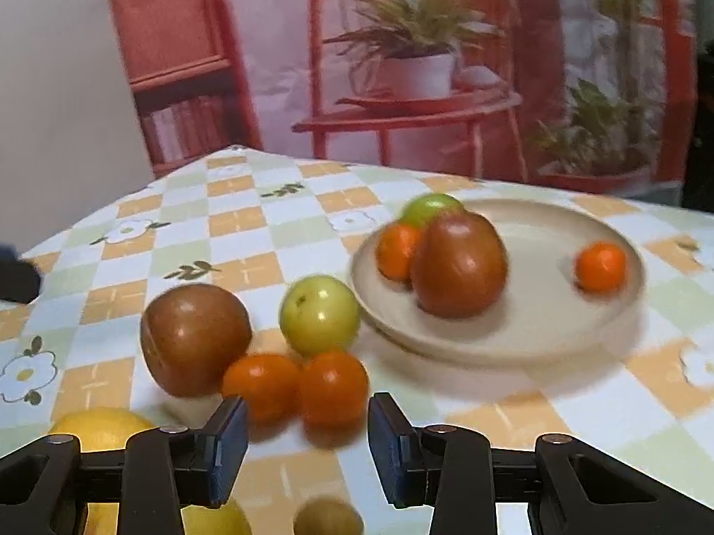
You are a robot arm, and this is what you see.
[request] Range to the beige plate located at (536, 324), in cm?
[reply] about 29 cm
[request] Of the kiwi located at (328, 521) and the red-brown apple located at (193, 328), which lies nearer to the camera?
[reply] the kiwi
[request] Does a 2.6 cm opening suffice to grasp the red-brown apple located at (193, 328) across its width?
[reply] no
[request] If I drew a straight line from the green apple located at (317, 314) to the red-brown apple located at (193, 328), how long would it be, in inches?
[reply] about 3 in
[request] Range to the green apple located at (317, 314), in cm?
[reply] about 29 cm
